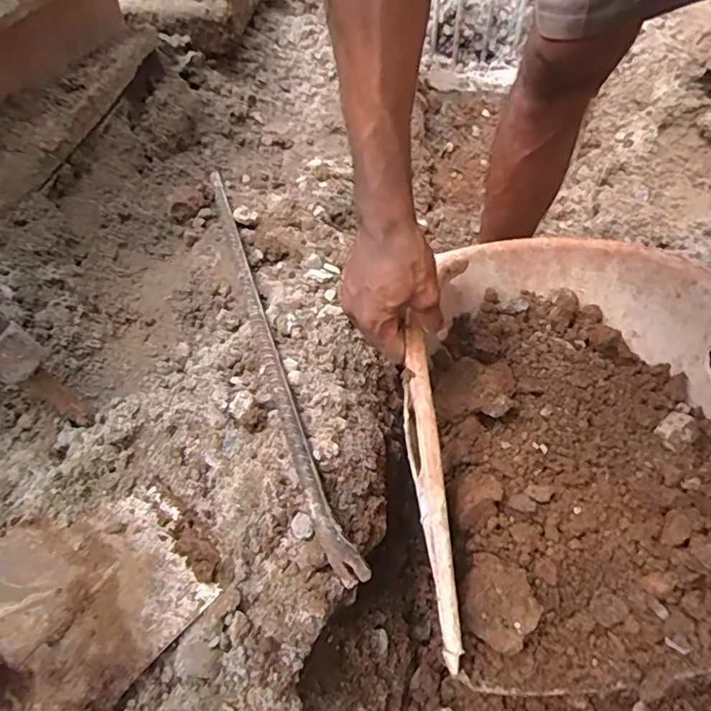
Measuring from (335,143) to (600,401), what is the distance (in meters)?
0.74

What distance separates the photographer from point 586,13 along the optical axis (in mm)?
462

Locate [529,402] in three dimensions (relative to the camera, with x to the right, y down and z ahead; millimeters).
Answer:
(172, 46, 533)

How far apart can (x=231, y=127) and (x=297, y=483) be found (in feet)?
2.46

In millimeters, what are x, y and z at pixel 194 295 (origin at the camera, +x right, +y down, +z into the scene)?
(-206, -76, 689)

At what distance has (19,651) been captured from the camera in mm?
394

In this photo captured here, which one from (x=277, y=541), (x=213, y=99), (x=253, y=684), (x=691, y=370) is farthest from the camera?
(x=213, y=99)

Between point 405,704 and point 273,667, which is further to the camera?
point 405,704

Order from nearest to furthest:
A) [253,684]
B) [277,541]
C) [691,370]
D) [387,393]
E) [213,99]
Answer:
[253,684]
[277,541]
[691,370]
[387,393]
[213,99]

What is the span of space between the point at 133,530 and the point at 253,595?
4.56 inches

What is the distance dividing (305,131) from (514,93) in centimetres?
55.8

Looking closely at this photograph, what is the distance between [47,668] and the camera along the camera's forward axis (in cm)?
39.3

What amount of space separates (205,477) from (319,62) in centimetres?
95.6

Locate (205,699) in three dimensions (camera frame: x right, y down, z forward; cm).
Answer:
(-11.4, 26.0, 40.8)

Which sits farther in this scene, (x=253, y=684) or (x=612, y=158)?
(x=612, y=158)

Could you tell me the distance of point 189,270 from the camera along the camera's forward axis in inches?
28.25

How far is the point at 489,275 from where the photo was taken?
25.49 inches

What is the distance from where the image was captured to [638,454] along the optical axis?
482mm

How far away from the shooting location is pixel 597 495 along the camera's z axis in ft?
1.54

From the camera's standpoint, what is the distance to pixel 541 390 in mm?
538

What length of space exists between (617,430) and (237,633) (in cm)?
37.6

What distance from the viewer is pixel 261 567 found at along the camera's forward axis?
18.25 inches
